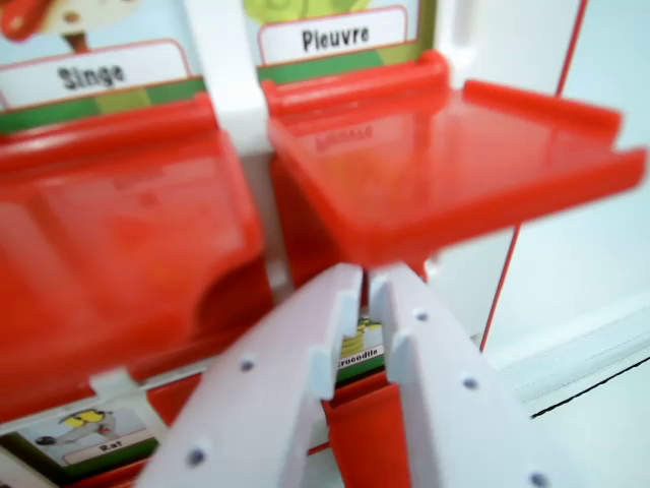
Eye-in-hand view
The surface at (601, 77) sits 3 inches from the camera.
The range from the camera to the Pieuvre label at (335, 39) is 2 inches.
The 3D distance between the Pieuvre label at (335, 39) and the surface at (588, 215) comes to 4 inches.
Looking through the camera, the surface at (454, 291) is about 3 inches away.
The surface at (565, 324) has a depth from the camera of 5 inches.
